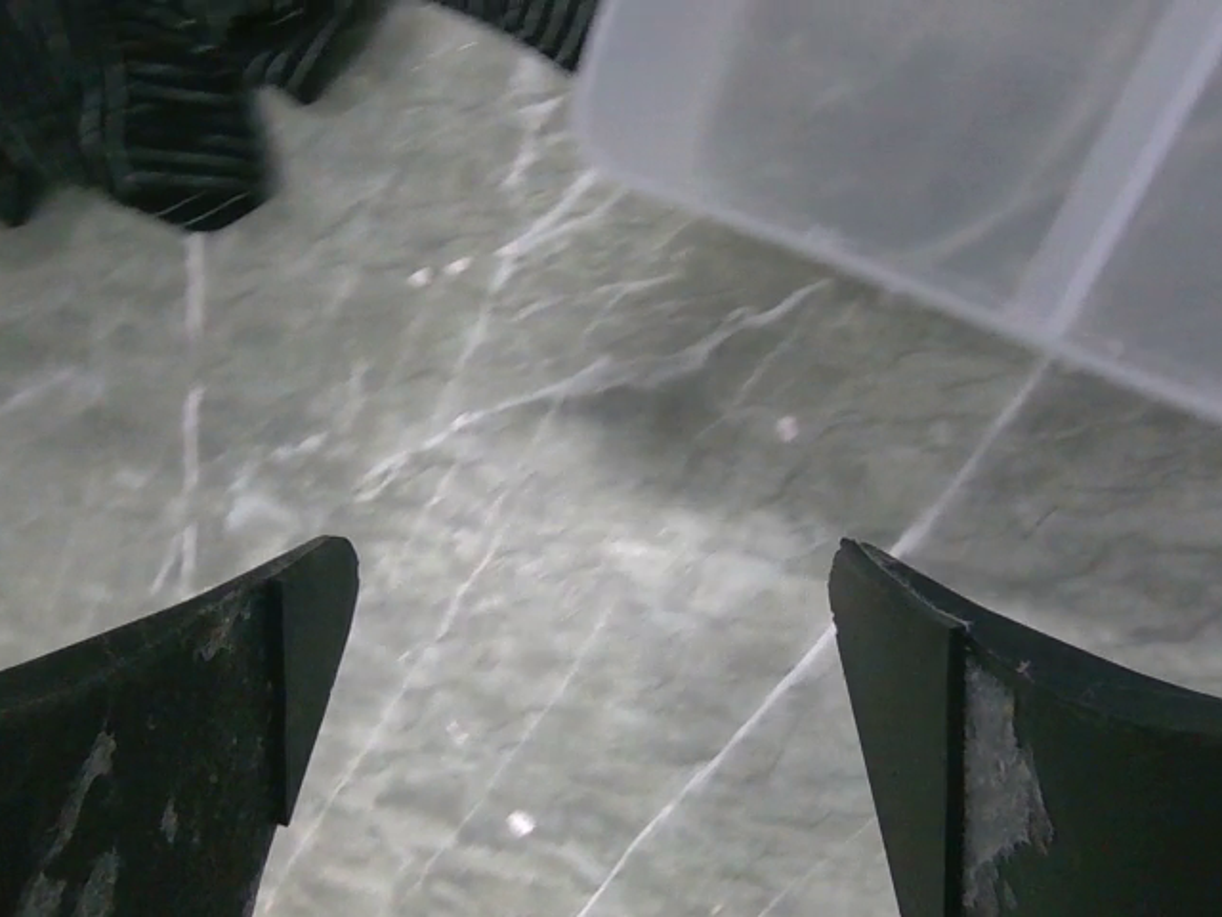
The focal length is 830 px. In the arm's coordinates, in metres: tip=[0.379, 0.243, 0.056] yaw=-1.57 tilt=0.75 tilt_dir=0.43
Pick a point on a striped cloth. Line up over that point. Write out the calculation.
Striped cloth: pixel (39, 94)
Going straight down, the gripper lands at: (668, 502)
Gap right in the picture ≈ -0.133 m
Gap up in the picture ≈ 0.090 m
Picture right, in the arm's axes = (cos(yaw), sin(yaw)) = (cos(-1.57), sin(-1.57)) = (0.001, -1.000)
Picture up, in the arm's axes = (-sin(yaw), cos(yaw)) = (1.000, 0.001)
Move = gap right * picture right + gap up * picture up = -0.133 * (0.001, -1.000) + 0.090 * (1.000, 0.001) = (0.090, 0.133) m
Goal = tip + move = (0.379, 0.243) + (0.090, 0.133) = (0.469, 0.376) m
Length of the move = sqrt(0.090^2 + 0.133^2) = 0.161 m
Lined up already (within 0.02 m)? 0.161 >= 0.02, so no
